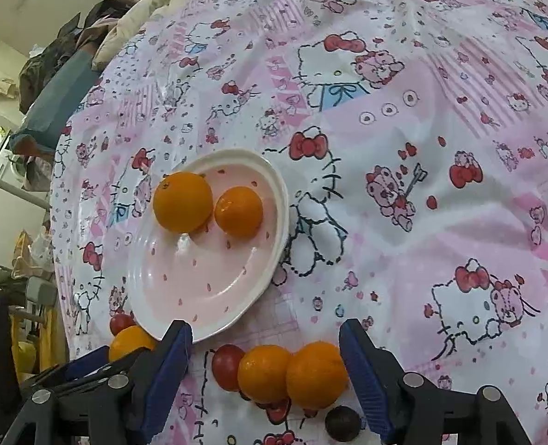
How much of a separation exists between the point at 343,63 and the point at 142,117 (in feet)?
1.205

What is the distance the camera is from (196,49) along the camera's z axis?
0.457m

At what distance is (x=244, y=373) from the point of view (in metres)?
0.173

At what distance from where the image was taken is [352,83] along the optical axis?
25.7 centimetres

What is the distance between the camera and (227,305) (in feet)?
0.757

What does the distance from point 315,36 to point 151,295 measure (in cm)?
37.5

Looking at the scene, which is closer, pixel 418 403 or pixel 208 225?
pixel 418 403

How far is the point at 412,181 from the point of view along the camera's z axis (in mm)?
202

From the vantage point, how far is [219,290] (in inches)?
9.82

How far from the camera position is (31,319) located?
102.9cm

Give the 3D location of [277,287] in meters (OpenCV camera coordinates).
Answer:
(0.003, 0.051, 0.219)

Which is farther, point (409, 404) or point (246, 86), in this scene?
point (246, 86)

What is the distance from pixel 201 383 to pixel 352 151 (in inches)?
9.30

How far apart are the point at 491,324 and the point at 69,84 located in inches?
35.04

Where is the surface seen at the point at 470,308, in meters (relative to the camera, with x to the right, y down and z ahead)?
(0.122, 0.049, 0.139)

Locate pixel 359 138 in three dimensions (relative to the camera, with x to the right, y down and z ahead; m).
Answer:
(0.071, -0.071, 0.224)

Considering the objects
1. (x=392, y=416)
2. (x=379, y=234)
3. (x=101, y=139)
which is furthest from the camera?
(x=101, y=139)

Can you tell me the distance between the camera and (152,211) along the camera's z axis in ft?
1.050

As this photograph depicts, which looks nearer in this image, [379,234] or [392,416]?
[392,416]

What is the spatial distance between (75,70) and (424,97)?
0.844 meters

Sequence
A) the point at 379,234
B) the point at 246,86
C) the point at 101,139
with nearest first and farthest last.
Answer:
the point at 379,234, the point at 246,86, the point at 101,139

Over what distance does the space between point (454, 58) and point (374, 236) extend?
19.5 cm

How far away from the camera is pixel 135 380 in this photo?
0.070 meters
